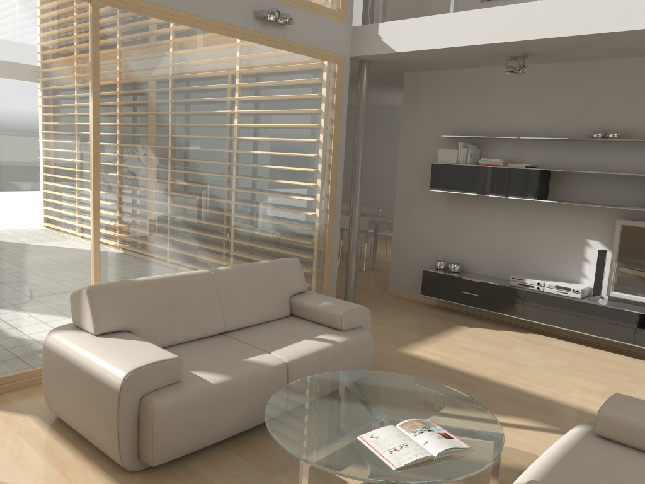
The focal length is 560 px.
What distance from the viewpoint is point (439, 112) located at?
641 centimetres

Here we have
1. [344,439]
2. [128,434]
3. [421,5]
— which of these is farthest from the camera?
[421,5]

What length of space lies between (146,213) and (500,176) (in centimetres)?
348

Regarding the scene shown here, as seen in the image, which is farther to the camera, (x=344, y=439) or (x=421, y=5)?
(x=421, y=5)

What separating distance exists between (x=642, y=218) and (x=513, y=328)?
1.63m

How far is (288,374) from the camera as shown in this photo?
11.3 ft

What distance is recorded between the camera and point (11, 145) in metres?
3.54

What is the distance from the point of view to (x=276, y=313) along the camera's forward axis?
13.7 feet

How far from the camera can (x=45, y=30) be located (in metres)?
3.60

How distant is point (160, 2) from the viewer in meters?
4.14

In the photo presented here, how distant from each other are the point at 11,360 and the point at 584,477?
3.47 meters

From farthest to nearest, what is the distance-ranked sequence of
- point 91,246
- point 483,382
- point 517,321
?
point 517,321 > point 483,382 > point 91,246

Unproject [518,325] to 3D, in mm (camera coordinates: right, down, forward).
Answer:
(2082, 889, 5947)

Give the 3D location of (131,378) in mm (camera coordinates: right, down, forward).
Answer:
(-944, 675, 2766)

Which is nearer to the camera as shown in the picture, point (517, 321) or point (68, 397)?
point (68, 397)

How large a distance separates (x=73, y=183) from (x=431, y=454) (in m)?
2.94

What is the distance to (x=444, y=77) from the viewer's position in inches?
249

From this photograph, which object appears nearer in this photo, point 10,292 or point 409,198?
point 10,292

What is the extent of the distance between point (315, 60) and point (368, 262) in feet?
14.0

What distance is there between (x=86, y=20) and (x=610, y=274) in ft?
16.0

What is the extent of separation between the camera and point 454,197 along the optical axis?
20.9 feet

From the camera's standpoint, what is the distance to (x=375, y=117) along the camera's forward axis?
11.6m

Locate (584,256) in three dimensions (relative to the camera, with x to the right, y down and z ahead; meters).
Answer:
(2.57, 0.15, 5.48)
